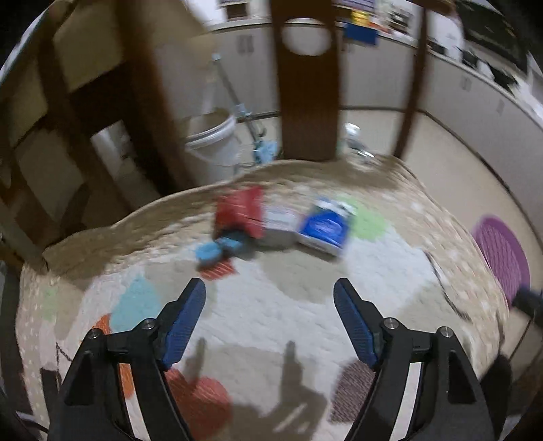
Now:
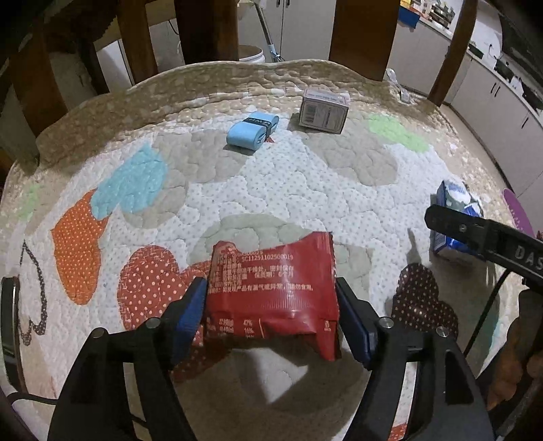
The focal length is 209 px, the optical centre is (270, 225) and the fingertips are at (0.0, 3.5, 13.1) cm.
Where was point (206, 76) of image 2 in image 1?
[171, 207]
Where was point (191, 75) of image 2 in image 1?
[159, 209]
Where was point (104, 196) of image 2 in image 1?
[119, 322]
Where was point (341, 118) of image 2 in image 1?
[291, 238]
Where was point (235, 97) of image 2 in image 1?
[201, 219]
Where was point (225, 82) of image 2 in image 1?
[189, 208]
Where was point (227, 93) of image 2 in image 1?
[194, 216]
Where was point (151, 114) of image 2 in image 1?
[136, 243]
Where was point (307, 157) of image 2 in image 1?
[263, 284]
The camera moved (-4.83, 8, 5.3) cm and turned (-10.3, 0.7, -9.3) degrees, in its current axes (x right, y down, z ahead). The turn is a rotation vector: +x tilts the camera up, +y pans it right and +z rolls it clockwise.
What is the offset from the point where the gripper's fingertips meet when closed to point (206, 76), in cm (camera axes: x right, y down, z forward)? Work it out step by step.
Match in image 1: (171, 207)
Lens distortion: too large to triangulate
Estimated depth ≈ 18.2 cm
Right of the camera ≈ -7.2 cm
Down from the camera ≈ -16.7 cm
From the fingertips = (right, down, depth) - fingertips = (-7.2, -16.7, 18.2) - (0.0, 3.5, 13.1) = (-7.2, -20.2, 5.1) cm
Between the fingers? no
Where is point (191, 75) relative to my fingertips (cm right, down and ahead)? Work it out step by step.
Match in image 1: (159, 209)
Lens distortion: too large to triangulate
Estimated depth ≈ 17.4 cm
Right of the camera ≈ -8.6 cm
Down from the camera ≈ -16.5 cm
From the fingertips = (right, down, depth) - fingertips = (-8.6, -16.5, 17.4) - (0.0, 3.5, 13.1) = (-8.6, -20.0, 4.3) cm
Between the fingers? no
